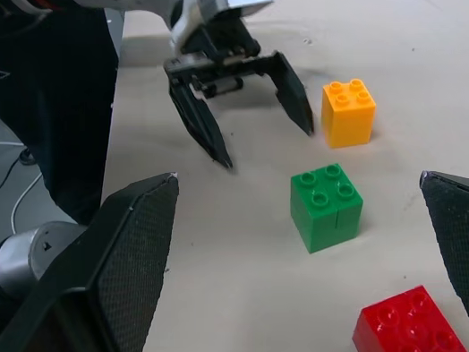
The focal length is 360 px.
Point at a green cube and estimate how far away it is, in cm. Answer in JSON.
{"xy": [326, 200], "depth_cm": 19.4}
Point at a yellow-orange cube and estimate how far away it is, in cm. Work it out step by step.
Pixel: (347, 112)
Edge pixels: (348, 82), (348, 145)
Span in the image = 145 - 82 = 63 px
Physical span ≈ 4.7 cm
Distance from the camera = focal length × physical span / span in the image = 360 × 4.7 / 63 = 26.9 cm
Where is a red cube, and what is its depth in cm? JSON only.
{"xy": [403, 327], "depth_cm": 14.9}
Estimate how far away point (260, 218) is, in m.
0.23
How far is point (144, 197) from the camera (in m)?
0.08
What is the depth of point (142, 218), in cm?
7.5
